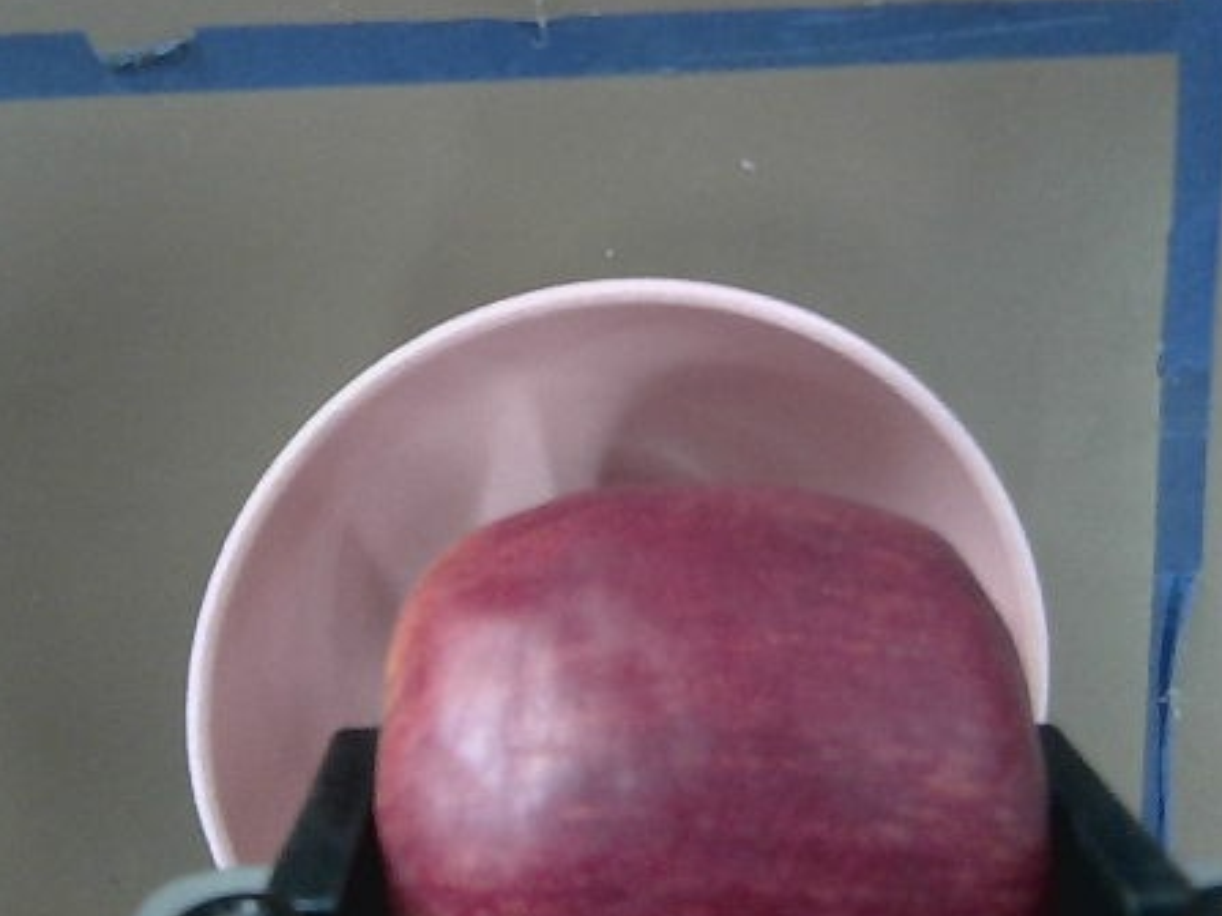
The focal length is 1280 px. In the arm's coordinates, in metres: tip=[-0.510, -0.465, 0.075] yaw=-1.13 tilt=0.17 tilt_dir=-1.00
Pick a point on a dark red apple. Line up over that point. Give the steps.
Dark red apple: at (714, 788)
Going straight down, the gripper lands at: (693, 792)
Error right in the image ≈ -0.008 m
Error up in the image ≈ 0.021 m
Image right, in the arm's axes = (cos(yaw), sin(yaw)) = (cos(-1.13), sin(-1.13)) = (0.427, -0.904)
Image up, in the arm's axes = (-sin(yaw), cos(yaw)) = (0.904, 0.427)
Move = error right × image right + error up × image up = -0.008 × (0.427, -0.904) + 0.021 × (0.904, 0.427) = (0.016, 0.016) m
New position = tip + move = (-0.510, -0.465) + (0.016, 0.016) = (-0.494, -0.449) m
Distance to move = √(0.016² + 0.016²) = 0.023 m
Lined up already (within 0.02 m)? 0.023 ≥ 0.02, so no
